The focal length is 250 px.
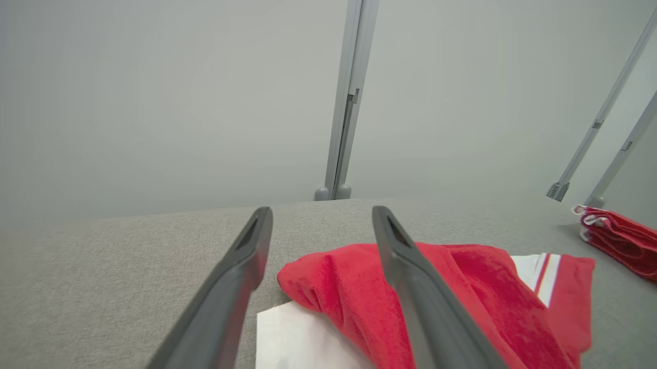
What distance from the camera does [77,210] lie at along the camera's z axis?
53.7 centimetres

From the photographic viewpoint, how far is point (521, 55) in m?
0.687

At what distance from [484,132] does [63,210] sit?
113.0cm

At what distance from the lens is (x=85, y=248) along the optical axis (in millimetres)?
255

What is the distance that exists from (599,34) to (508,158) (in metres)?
0.451

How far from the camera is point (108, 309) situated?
195 mm

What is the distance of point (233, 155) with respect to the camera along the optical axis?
58.8cm

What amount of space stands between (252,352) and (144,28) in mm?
545

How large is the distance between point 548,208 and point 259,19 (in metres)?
0.664

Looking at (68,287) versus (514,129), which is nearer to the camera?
(68,287)

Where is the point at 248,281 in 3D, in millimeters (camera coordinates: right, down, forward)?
(-24, 26, 76)

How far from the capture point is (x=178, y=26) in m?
0.439

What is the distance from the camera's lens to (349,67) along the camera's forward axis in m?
0.574

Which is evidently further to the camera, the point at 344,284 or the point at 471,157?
the point at 471,157

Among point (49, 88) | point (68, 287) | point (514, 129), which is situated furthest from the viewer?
point (514, 129)

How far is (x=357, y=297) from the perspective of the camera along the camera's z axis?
16.8cm

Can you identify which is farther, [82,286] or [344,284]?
[82,286]

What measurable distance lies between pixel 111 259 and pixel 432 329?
0.306 m

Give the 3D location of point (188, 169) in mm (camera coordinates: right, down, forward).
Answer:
(-320, -58, 574)

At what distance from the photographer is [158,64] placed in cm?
45.9

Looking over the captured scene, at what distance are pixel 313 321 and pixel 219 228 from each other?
0.563 ft

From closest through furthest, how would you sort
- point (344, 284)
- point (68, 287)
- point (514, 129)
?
point (344, 284) → point (68, 287) → point (514, 129)

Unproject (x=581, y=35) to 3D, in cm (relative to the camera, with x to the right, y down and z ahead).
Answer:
(75.9, -48.0, 70.5)
